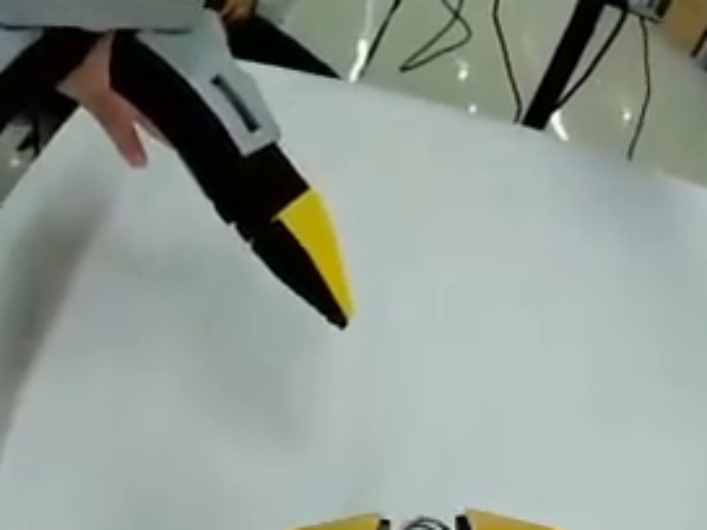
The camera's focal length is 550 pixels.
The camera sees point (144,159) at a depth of 10.2 inches.
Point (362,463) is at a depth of 8.8 inches.
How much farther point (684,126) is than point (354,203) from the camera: 97.2 inches.
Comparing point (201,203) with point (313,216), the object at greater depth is point (201,203).
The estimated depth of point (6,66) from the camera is 5.5 inches.
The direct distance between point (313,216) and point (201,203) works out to 5.7 inches.
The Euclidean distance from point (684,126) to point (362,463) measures 133.5 inches.
